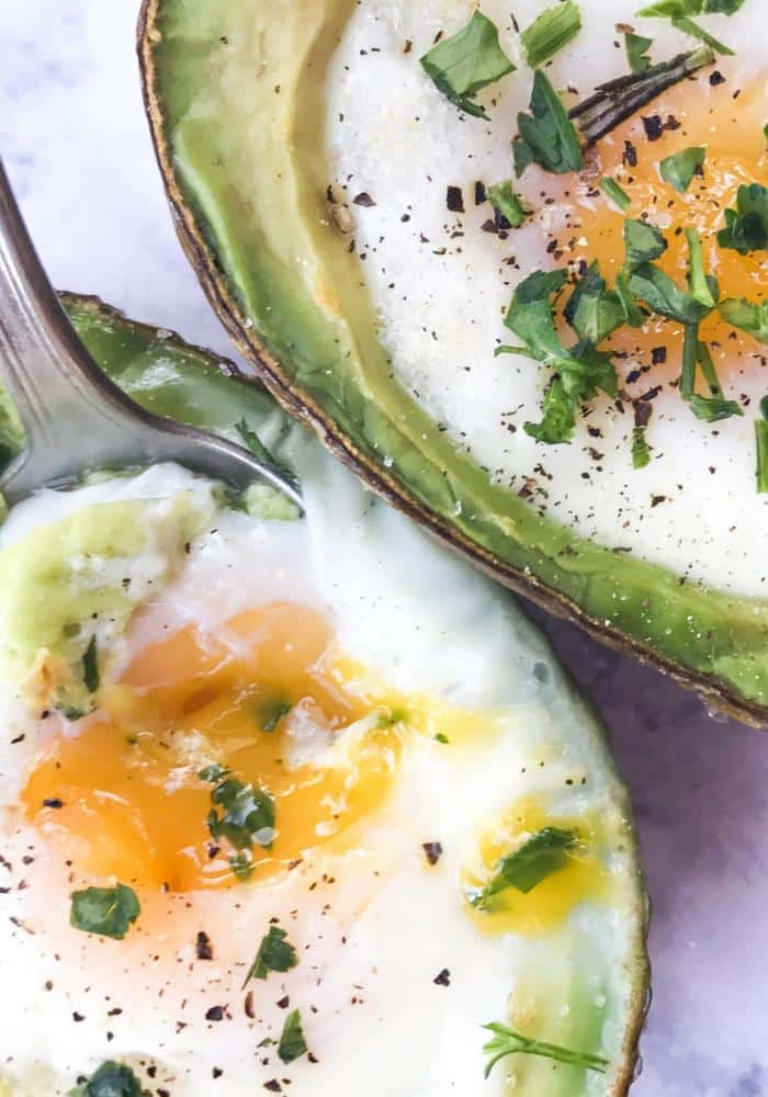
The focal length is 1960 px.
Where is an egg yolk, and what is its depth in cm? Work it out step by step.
Pixel: (237, 755)
Endpoints: (40, 824), (372, 702)
Size in the image = √((372 - 40)² + (824 - 702)²) = 354 px
Real size ≈ 3.6 cm
Depth = focal length · real size / size in the image = 1960 · 3.6 / 354 = 19.9 cm
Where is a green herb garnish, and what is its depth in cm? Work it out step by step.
Pixel: (555, 355)
Endpoints: (529, 274), (568, 441)
Size in the image = √((568 - 529)² + (441 - 274)²) = 171 px
Real size ≈ 1.5 cm
Depth = focal length · real size / size in the image = 1960 · 1.5 / 171 = 17.2 cm
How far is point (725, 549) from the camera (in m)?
0.181
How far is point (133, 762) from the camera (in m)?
0.199
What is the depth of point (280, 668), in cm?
19.8
